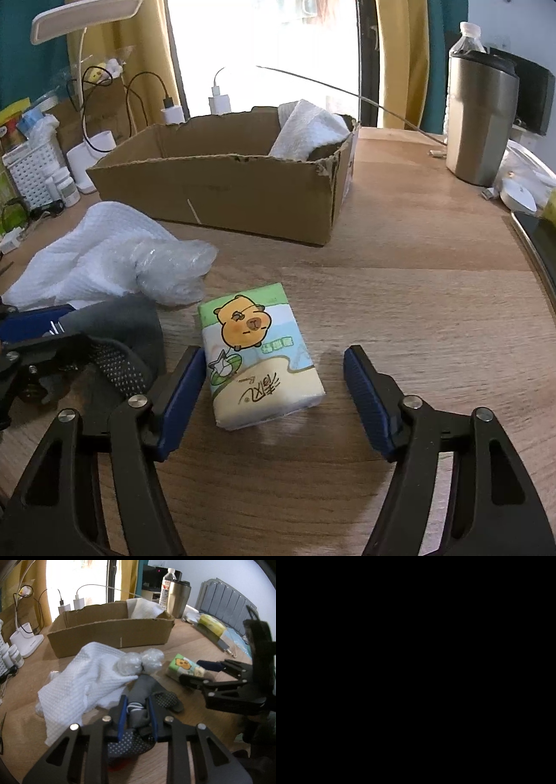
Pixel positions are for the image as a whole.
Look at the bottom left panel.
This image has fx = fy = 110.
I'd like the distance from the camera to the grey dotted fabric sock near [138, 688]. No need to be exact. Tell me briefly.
Estimated at 13 centimeters.
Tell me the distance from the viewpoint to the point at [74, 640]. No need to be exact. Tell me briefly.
Roughly 16 centimeters.
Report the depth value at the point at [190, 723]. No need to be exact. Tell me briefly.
Looks like 13 centimeters.
